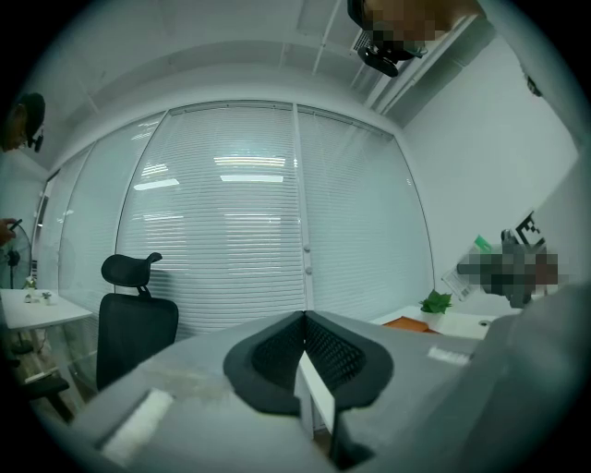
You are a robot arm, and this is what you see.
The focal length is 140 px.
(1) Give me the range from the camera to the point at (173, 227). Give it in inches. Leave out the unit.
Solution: 21.5
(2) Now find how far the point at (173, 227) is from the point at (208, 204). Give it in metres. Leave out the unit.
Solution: 0.211
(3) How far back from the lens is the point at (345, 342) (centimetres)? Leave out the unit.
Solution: 6.1
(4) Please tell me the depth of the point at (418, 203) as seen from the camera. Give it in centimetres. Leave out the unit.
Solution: 93.7
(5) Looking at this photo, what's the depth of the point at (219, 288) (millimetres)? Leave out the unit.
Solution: 558
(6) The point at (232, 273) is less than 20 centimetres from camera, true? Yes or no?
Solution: No
